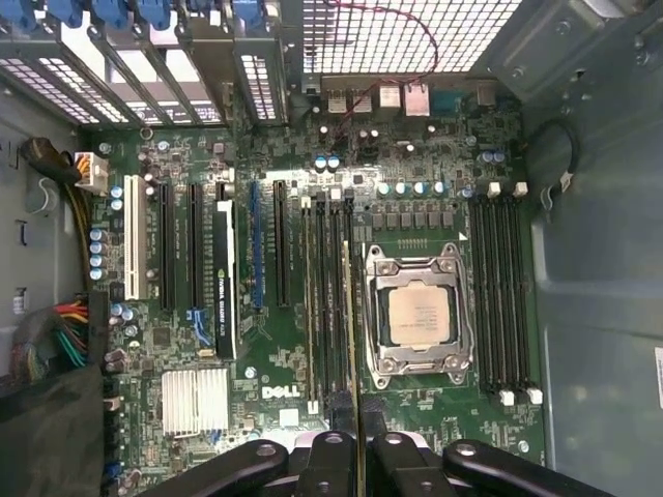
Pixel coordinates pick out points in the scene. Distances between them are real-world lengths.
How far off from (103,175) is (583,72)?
0.305m

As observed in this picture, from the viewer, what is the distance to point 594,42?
0.198 metres

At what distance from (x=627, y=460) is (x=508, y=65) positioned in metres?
0.237

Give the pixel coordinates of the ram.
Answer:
(352, 342)

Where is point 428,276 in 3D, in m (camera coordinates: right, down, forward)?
(0.071, 0.016, 0.295)

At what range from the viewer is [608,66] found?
0.216 m

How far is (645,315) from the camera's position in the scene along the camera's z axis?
208 millimetres

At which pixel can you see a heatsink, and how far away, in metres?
(195, 401), 0.279 metres

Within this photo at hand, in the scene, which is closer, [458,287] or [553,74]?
[553,74]

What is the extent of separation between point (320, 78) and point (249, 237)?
11.7 cm

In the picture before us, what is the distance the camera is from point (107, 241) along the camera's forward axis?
28.6 cm

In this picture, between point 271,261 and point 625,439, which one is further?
point 271,261

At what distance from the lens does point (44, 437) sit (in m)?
0.204

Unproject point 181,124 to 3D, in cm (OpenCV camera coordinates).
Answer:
(-10.6, -9.4, 29.4)

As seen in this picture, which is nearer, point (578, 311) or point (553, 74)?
point (553, 74)

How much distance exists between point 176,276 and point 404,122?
19.8 cm

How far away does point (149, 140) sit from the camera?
29.7 centimetres

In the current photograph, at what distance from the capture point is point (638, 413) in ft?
0.704

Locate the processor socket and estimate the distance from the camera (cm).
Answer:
(418, 316), 29.2 cm

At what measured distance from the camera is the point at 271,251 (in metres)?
0.297
